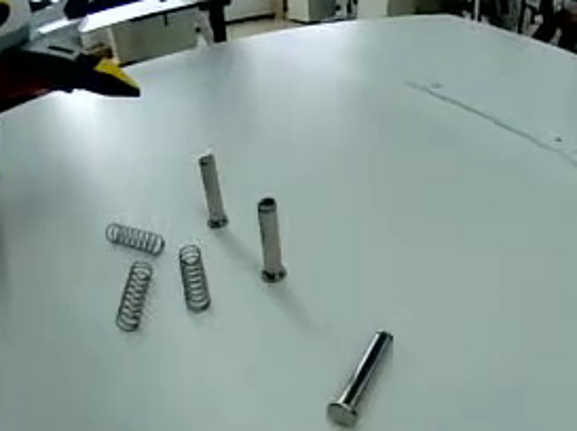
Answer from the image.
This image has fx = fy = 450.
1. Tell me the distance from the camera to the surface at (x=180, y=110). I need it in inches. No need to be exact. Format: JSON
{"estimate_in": 22}
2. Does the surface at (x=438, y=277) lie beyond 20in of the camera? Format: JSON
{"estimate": false}
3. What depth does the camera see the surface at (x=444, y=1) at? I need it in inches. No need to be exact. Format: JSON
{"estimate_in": 148}
